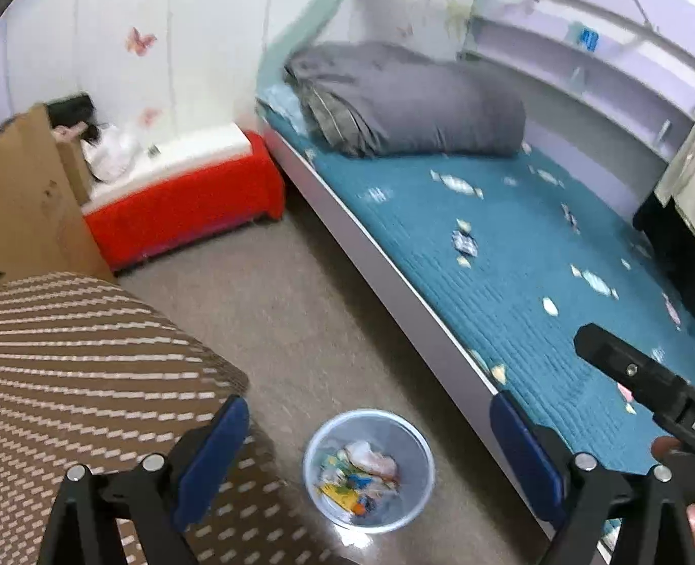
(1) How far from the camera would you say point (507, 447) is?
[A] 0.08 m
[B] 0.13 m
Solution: A
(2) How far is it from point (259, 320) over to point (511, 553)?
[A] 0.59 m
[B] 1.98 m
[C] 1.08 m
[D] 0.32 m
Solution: C
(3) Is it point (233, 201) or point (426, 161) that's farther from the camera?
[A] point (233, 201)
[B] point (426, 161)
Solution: A
